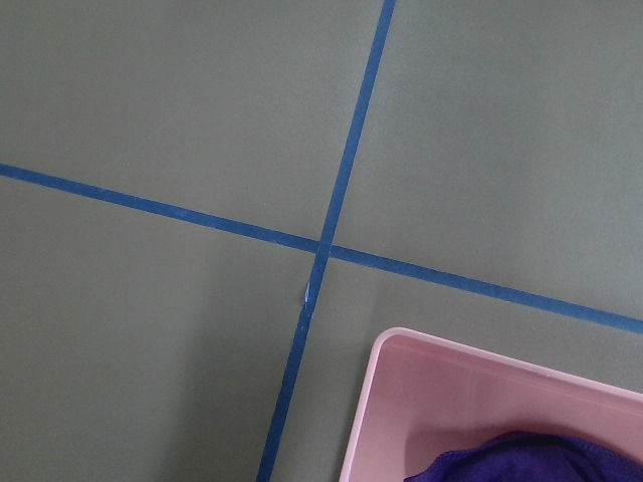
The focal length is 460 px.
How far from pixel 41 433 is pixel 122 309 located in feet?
0.361

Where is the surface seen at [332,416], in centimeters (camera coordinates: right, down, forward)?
(0.7, 13.3, 35.0)

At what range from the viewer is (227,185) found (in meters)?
0.385

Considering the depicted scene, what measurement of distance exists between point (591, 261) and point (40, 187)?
1.488ft

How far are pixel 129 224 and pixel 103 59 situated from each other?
153 mm

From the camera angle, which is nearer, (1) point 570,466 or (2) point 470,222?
(1) point 570,466

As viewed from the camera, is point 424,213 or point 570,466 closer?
point 570,466

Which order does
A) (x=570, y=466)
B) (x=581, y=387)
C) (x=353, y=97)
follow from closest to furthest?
1. (x=570, y=466)
2. (x=581, y=387)
3. (x=353, y=97)

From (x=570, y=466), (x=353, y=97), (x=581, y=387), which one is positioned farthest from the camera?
(x=353, y=97)

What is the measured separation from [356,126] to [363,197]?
0.204 ft

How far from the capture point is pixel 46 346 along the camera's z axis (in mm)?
368

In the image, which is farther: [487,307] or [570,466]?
[487,307]

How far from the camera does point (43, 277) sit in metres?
0.378

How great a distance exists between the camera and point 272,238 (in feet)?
1.233

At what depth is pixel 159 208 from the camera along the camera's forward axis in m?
0.384

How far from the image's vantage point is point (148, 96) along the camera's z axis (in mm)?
402

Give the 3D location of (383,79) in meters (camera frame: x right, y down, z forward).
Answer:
(0.052, -0.137, 0.397)

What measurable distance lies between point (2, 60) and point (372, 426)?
0.447 m

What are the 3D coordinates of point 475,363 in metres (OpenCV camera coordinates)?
(0.116, 0.093, 0.351)

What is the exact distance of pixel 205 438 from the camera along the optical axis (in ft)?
1.151

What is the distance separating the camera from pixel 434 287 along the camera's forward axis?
36.4 centimetres

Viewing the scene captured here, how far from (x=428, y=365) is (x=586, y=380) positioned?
117 millimetres

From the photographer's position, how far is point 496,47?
1.309 ft
